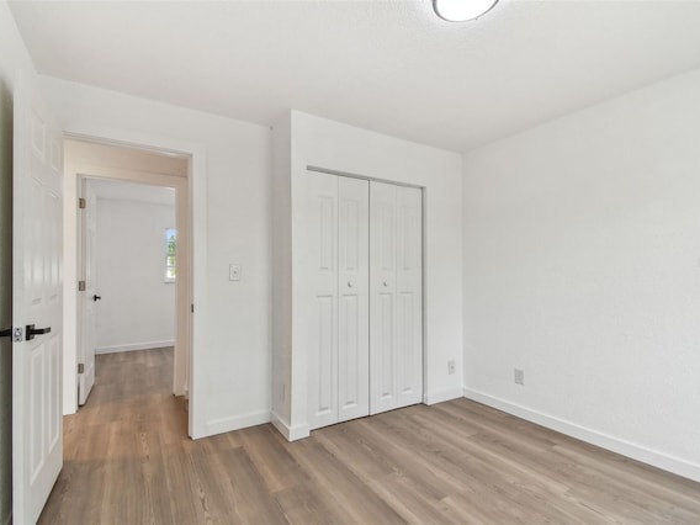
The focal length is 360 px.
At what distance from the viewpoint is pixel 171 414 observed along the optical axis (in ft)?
9.98

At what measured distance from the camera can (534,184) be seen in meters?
2.95

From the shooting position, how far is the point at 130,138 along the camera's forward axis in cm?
235

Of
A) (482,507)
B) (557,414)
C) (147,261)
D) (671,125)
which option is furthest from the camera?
(147,261)

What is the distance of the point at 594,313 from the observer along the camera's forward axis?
2.55 metres

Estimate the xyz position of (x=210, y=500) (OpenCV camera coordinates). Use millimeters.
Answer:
(-731, 1245, 1894)

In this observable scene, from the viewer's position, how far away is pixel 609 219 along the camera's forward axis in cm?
248

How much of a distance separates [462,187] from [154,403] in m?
3.55

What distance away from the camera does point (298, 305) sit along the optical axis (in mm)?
2611

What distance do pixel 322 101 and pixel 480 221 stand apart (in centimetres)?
183

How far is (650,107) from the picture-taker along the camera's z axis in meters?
2.29

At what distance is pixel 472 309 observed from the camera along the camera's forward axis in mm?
3469

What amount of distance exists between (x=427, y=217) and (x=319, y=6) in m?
2.09

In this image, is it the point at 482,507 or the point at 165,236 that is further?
the point at 165,236

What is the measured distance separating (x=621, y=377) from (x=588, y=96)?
6.14 feet

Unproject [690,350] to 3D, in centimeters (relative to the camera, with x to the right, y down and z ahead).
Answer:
(198, 51, 212)

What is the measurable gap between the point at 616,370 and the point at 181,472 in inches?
112

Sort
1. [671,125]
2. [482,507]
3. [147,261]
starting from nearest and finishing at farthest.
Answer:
[482,507] → [671,125] → [147,261]

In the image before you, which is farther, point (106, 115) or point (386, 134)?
point (386, 134)

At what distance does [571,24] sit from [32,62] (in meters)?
2.79

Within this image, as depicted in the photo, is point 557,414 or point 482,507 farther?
point 557,414

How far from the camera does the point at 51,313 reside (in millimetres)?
1888

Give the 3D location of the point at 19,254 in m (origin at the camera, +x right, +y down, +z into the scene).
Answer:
(-1.32, -0.03, 1.45)
